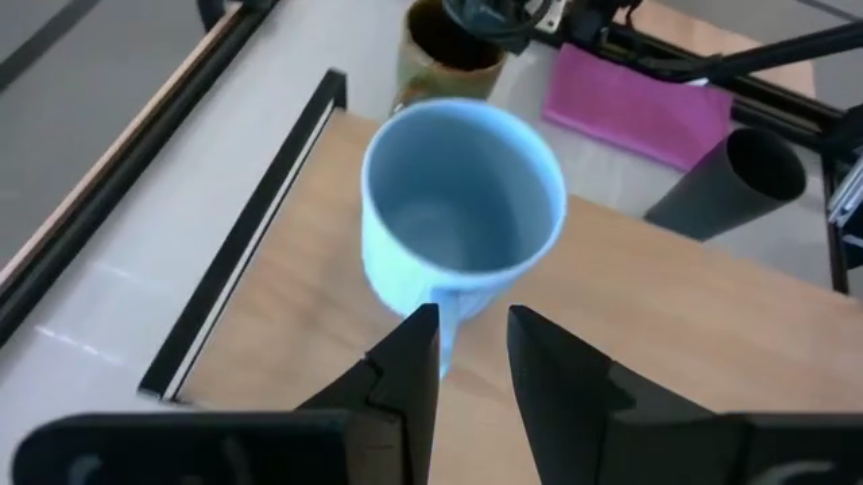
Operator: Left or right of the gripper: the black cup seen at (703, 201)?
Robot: right
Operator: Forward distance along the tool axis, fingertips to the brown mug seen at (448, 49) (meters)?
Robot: about 0.362 meters
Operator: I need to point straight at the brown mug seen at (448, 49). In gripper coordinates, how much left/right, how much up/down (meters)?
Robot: 0.001 meters right, 0.091 meters up
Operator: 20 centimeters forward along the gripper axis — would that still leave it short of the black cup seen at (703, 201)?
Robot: yep
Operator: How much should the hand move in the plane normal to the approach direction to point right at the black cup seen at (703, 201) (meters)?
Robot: 0.237 meters right, 0.042 meters down
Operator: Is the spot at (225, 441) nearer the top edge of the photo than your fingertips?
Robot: nope
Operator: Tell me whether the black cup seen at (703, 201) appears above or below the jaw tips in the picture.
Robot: above
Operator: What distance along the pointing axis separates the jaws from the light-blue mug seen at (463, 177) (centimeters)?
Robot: about 13.5 centimeters
